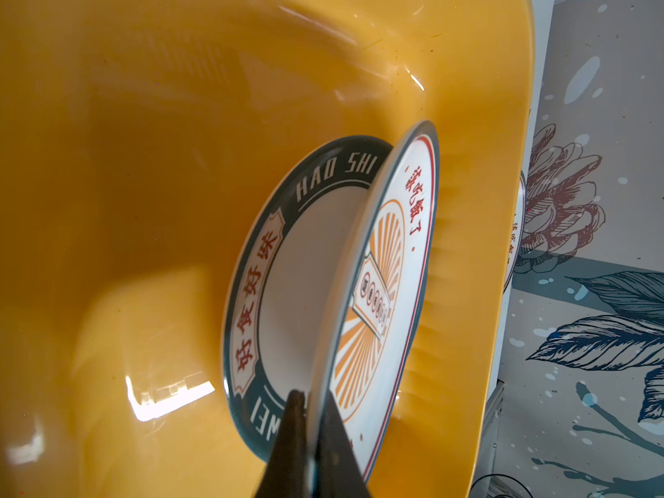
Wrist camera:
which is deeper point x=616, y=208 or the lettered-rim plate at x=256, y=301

Point x=616, y=208.

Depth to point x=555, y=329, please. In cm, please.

~59.7 cm.

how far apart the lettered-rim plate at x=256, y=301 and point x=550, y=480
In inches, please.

~34.6 in.

